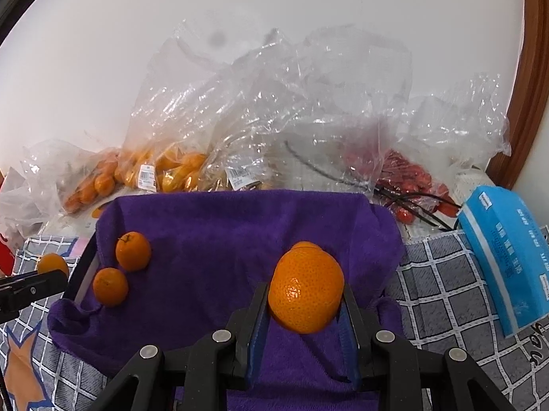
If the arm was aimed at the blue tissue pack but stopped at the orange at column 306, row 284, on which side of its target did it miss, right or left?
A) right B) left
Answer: B
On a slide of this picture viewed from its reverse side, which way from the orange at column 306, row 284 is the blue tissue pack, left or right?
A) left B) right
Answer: A
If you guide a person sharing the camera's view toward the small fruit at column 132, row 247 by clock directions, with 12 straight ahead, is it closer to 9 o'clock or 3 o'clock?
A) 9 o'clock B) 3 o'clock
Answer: A
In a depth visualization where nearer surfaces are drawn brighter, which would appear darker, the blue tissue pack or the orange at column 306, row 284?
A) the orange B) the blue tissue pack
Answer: B
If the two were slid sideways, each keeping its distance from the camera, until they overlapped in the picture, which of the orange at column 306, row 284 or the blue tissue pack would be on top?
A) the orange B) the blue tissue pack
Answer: A
